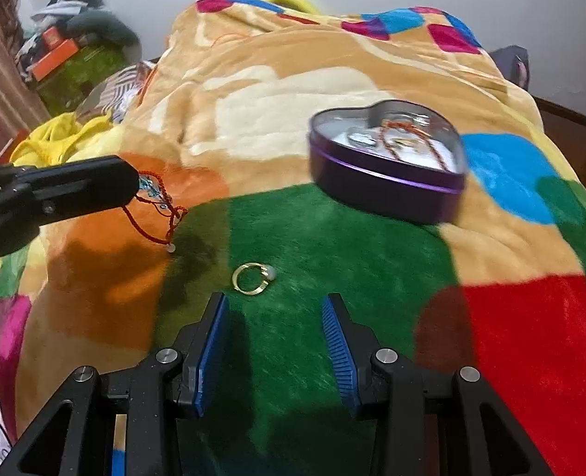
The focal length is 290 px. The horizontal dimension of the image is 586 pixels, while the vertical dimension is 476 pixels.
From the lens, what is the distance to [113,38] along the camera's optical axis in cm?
110.0

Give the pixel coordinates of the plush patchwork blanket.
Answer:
(536, 318)

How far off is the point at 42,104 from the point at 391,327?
6.626 ft

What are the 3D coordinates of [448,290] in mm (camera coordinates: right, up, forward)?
(75, -25, 121)

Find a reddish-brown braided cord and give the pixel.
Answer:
[404, 140]

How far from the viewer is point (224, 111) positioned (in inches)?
9.80

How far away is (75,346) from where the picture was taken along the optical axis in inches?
4.17

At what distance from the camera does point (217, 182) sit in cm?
18.8

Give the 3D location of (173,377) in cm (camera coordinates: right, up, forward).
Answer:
(-3.3, -4.0, 7.0)

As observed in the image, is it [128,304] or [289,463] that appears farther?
[128,304]

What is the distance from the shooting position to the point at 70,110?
3.842ft

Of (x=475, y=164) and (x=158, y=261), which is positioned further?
(x=475, y=164)

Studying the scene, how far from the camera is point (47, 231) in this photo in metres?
0.139

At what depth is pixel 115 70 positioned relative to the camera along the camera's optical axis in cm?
125.3

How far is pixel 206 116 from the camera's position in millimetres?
247

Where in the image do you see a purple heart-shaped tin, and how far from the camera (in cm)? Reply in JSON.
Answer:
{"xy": [388, 170], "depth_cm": 13.4}

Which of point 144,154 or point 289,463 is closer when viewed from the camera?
point 289,463

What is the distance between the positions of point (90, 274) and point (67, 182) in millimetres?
69

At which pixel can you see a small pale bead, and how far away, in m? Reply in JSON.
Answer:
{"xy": [270, 273], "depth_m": 0.141}

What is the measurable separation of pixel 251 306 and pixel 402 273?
7.5 centimetres

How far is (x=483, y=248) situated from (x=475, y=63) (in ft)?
1.768
